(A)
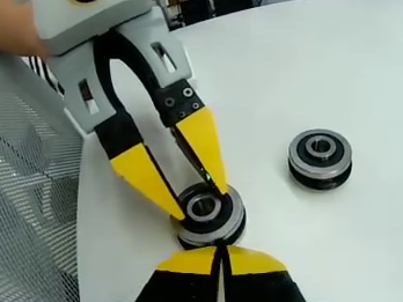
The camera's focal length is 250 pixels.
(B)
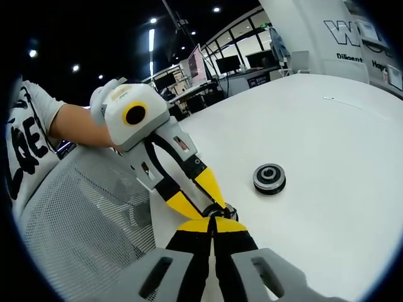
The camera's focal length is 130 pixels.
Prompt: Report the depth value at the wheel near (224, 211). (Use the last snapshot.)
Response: 0.137 m

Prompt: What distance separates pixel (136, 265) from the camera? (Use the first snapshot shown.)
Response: 0.135 m

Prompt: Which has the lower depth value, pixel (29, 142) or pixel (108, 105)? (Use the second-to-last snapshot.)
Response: Pixel (108, 105)

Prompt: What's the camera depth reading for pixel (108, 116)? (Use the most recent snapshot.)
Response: 0.099 m

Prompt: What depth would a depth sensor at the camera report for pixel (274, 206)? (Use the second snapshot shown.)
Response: 0.134 m

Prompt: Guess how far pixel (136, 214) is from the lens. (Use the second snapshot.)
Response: 0.203 m

